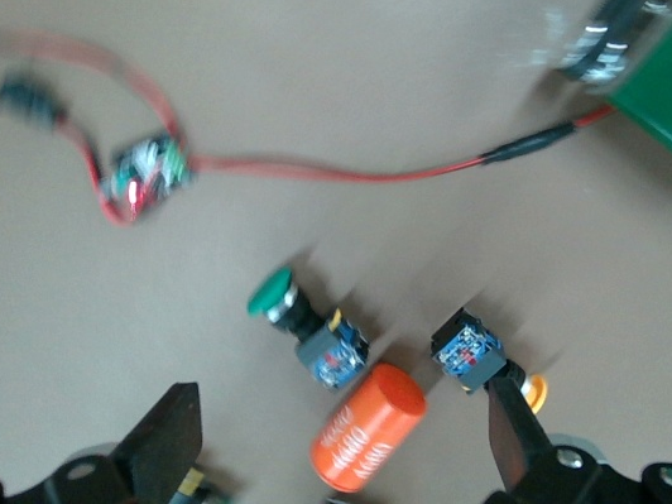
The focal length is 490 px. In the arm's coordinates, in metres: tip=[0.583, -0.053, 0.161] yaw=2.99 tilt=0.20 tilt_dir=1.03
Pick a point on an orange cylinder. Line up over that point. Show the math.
Orange cylinder: pixel (369, 427)
Going straight down, the gripper lands at: (383, 229)
Error right in the image ≈ -0.008 m
Error up in the image ≈ -0.125 m
Image right, in the arm's axes = (cos(yaw), sin(yaw)) = (cos(2.99), sin(2.99)) = (-0.989, 0.151)
Image up, in the arm's axes = (-sin(yaw), cos(yaw)) = (-0.151, -0.989)
Move = error right × image right + error up × image up = -0.008 × (-0.989, 0.151) + (-0.125) × (-0.151, -0.989) = (0.027, 0.122) m
Target = tip + move = (0.583, -0.053) + (0.027, 0.122) = (0.610, 0.069) m
Distance to move = √(0.027² + 0.122²) = 0.125 m
Already lined up (within 0.02 m)? 0.125 ≥ 0.02, so no
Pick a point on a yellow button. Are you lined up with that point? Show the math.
Yellow button: pixel (483, 355)
Going straight down, the gripper lands at: (383, 229)
Error right in the image ≈ 0.066 m
Error up in the image ≈ -0.076 m
Image right, in the arm's axes = (cos(yaw), sin(yaw)) = (cos(2.99), sin(2.99)) = (-0.989, 0.151)
Image up, in the arm's axes = (-sin(yaw), cos(yaw)) = (-0.151, -0.989)
Move = error right × image right + error up × image up = 0.066 × (-0.989, 0.151) + (-0.076) × (-0.151, -0.989) = (-0.054, 0.085) m
Target = tip + move = (0.583, -0.053) + (-0.054, 0.085) = (0.529, 0.032) m
Distance to move = √((-0.054)² + 0.085²) = 0.101 m
Lined up (within 0.02 m)? 0.101 ≥ 0.02, so no
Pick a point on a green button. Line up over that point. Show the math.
Green button: pixel (293, 310)
Going straight down, the gripper lands at: (383, 229)
Error right in the image ≈ -0.058 m
Error up in the image ≈ -0.047 m
Image right, in the arm's axes = (cos(yaw), sin(yaw)) = (cos(2.99), sin(2.99)) = (-0.989, 0.151)
Image up, in the arm's axes = (-sin(yaw), cos(yaw)) = (-0.151, -0.989)
Move = error right × image right + error up × image up = -0.058 × (-0.989, 0.151) + (-0.047) × (-0.151, -0.989) = (0.064, 0.038) m
Target = tip + move = (0.583, -0.053) + (0.064, 0.038) = (0.647, -0.015) m
Distance to move = √(0.064² + 0.038²) = 0.074 m
Already lined up (within 0.02 m)? 0.074 ≥ 0.02, so no
